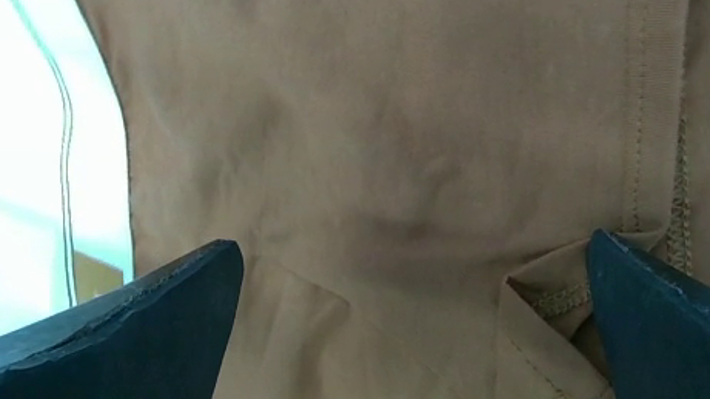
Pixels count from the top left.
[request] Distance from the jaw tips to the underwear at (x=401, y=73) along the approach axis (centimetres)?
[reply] 4.1 centimetres
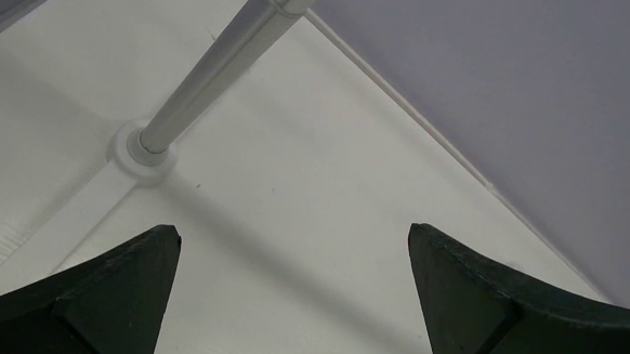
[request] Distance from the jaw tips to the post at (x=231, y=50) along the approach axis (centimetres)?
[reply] 11.1 centimetres
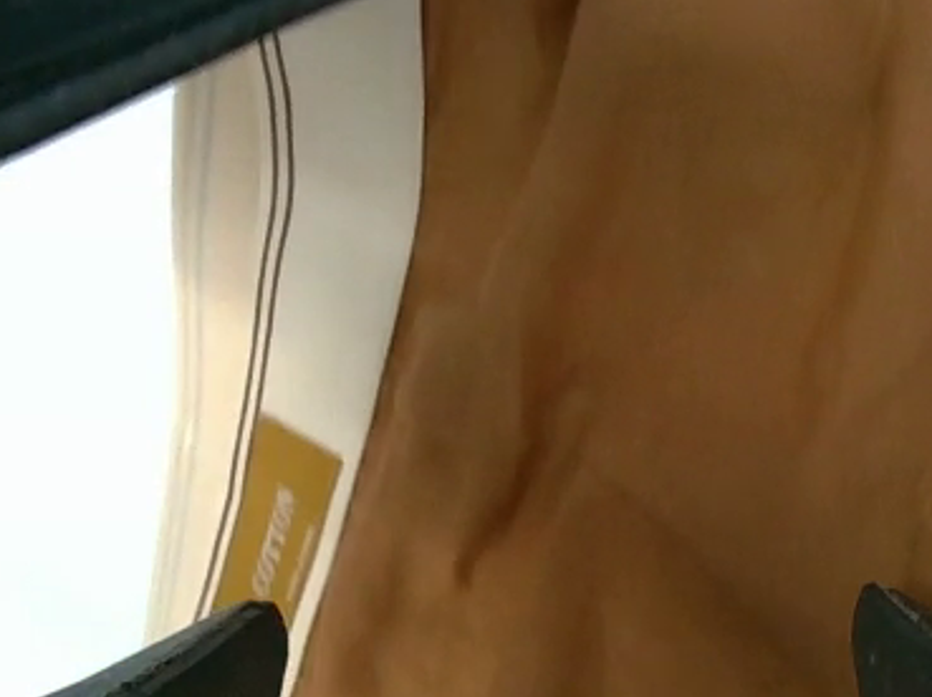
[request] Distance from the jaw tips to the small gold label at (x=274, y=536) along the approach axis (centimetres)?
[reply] 5.7 centimetres
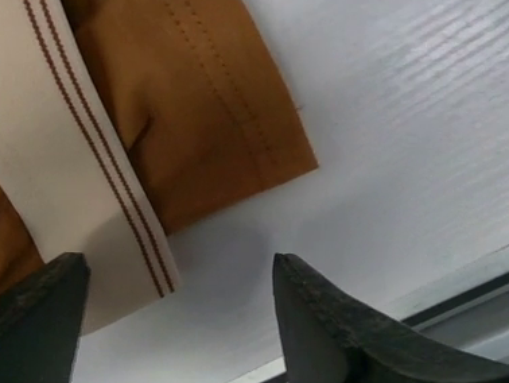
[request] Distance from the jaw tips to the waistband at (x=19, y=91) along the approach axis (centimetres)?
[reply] 2.4 centimetres
